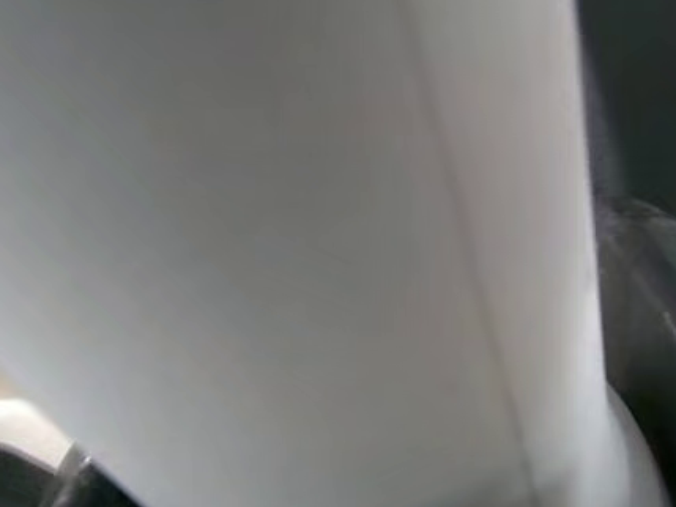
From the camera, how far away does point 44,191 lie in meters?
0.046

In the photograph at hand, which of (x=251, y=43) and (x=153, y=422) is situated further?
(x=153, y=422)

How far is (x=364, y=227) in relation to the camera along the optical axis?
48mm

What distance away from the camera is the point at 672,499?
0.212 ft

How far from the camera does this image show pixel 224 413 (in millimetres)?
60

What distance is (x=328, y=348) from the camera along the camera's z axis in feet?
0.179

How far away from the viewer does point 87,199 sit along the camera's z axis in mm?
47

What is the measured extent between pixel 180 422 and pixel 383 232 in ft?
0.092

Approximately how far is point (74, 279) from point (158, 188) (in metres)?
0.012

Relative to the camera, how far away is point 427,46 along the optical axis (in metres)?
0.043

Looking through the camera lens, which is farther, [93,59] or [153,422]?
[153,422]

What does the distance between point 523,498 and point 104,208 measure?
0.047 m

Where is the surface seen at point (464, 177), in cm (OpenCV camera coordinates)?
(1.0, -0.6, 4.9)

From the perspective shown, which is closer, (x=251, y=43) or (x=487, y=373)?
(x=251, y=43)

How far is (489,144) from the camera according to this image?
0.049 metres

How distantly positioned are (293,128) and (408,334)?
0.070ft

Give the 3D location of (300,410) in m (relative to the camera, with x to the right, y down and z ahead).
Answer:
(-0.003, 0.014, 0.060)

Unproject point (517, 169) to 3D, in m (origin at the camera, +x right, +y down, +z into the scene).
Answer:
(0.015, -0.007, 0.052)

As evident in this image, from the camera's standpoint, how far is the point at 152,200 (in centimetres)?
4.7

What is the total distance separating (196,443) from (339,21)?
0.140 ft
